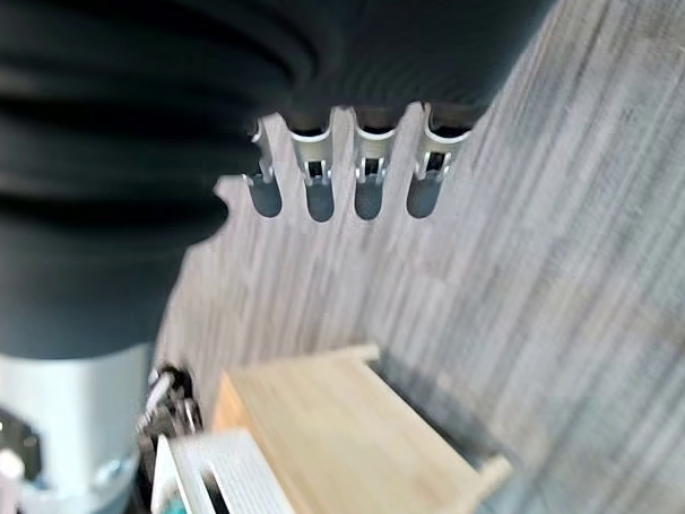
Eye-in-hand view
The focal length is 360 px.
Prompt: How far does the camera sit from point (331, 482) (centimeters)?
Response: 49.9

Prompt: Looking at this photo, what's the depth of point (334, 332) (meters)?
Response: 0.962

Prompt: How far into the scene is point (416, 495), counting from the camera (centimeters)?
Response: 52.4

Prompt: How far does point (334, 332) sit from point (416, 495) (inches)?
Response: 19.0

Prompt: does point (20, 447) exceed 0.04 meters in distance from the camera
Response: Yes

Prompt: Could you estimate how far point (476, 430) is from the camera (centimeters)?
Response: 69.0

